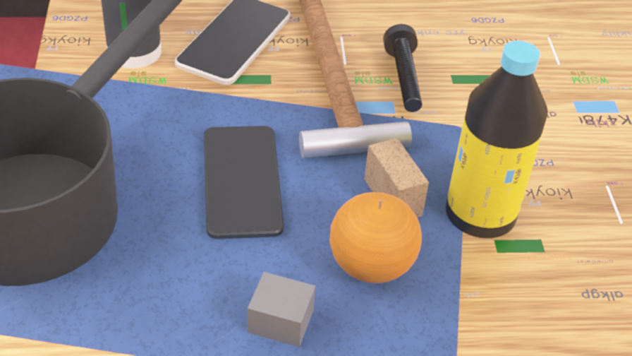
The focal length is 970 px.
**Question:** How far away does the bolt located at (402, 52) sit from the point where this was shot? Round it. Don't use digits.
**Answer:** one hundred six centimetres

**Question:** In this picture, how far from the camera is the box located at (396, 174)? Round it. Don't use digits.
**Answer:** eighty-nine centimetres

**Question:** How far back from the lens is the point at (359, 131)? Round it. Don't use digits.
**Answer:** ninety-six centimetres

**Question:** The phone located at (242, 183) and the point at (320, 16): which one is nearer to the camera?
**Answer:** the phone located at (242, 183)

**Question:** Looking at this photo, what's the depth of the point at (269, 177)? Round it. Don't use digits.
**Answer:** ninety-four centimetres

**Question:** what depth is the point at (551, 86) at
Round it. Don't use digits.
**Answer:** one hundred seven centimetres

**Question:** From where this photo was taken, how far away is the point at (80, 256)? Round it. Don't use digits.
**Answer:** eighty-five centimetres

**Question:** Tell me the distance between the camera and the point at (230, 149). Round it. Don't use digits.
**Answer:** ninety-six centimetres

